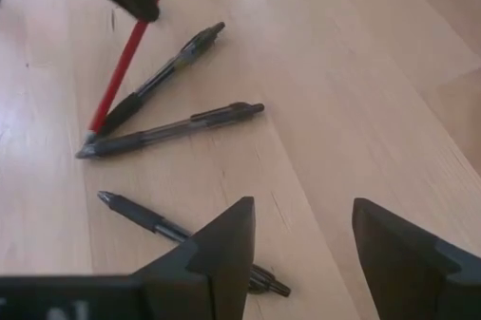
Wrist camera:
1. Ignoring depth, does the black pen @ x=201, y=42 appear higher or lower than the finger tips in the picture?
Higher.
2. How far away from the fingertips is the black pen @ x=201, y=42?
7.4 inches.
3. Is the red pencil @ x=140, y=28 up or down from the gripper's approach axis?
Up.
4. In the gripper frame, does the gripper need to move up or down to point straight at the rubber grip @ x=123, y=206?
Down.
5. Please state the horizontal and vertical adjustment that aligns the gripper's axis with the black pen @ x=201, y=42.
2.9 inches left / 2.4 inches up.
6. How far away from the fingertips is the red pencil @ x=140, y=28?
8.0 inches.
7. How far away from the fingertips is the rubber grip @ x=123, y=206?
5.5 inches.
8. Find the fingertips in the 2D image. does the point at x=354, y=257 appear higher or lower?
Lower.
